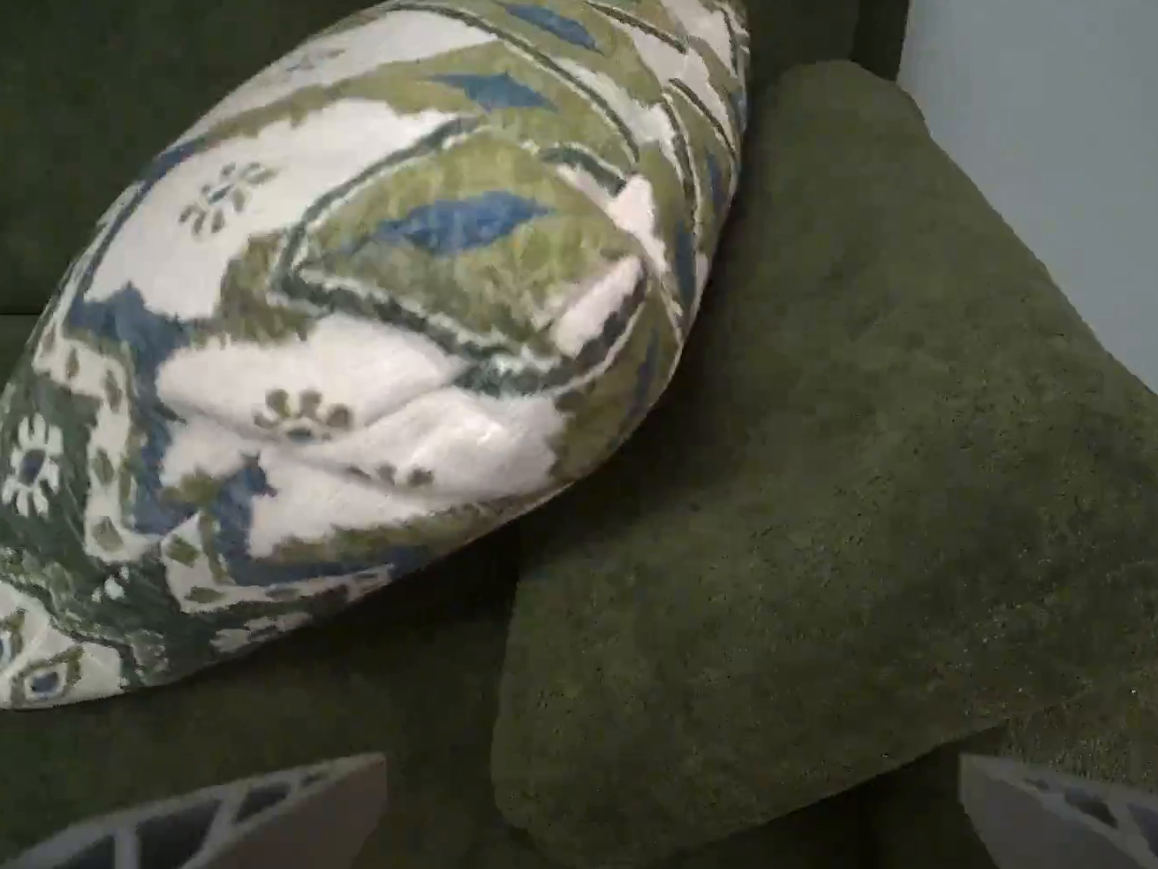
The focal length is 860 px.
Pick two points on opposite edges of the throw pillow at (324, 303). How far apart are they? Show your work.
Actual span ≈ 17.5 cm
Edge pixels: (221, 102), (451, 549)
Span in pixels = √((451 − 221)² + (549 − 102)²) = 503 px
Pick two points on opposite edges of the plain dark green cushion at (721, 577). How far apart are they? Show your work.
Actual span ≈ 28.2 cm
Edge pixels: (493, 770), (1059, 294)
Span in pixels = √((1059 − 493)² + (770 − 294)²) = 740 px
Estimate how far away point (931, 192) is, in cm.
38.0
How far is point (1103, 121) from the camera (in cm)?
104.3
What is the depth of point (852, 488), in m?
0.276
